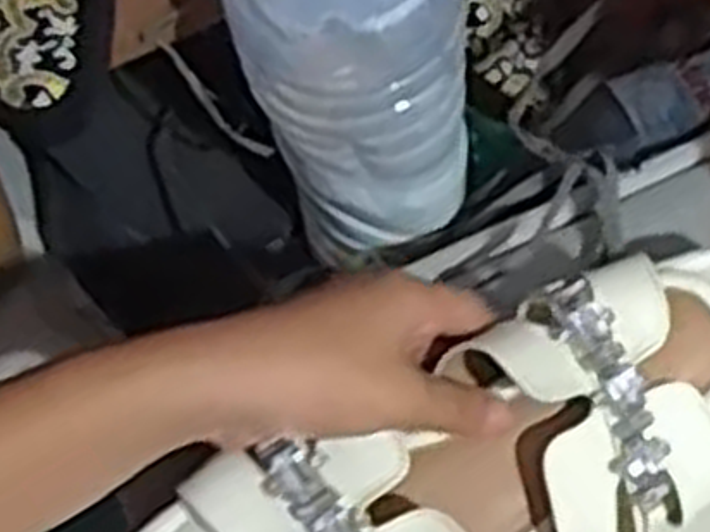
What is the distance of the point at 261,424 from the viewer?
445 mm

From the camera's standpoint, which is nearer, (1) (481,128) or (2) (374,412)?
(2) (374,412)

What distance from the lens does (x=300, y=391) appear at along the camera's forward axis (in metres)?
0.44

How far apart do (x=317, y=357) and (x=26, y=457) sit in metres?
0.09

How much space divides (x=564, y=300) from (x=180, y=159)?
0.866 feet

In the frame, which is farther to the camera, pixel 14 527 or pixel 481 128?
pixel 481 128

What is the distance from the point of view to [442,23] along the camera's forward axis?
19.55 inches

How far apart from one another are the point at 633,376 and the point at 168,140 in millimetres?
291

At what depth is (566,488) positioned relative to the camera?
47.3cm

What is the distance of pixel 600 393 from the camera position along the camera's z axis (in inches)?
18.47

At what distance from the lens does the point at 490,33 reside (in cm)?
71.3

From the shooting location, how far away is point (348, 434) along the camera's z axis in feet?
1.50

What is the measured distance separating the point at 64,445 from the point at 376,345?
0.10m

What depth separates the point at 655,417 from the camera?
47.6 cm

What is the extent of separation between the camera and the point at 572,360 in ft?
1.55

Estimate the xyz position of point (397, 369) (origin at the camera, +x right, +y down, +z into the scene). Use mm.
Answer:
(14, 34, 458)

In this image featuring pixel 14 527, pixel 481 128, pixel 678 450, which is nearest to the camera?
pixel 14 527

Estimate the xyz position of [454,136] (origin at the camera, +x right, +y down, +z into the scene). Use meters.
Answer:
(0.040, -0.052, 0.559)

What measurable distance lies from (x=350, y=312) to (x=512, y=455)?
0.08 metres

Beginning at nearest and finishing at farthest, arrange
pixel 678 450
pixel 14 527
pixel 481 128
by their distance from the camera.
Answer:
pixel 14 527 → pixel 678 450 → pixel 481 128

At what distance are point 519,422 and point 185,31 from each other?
208 mm

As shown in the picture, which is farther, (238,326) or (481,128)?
(481,128)

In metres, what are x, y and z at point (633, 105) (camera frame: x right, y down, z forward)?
(0.131, -0.076, 0.646)
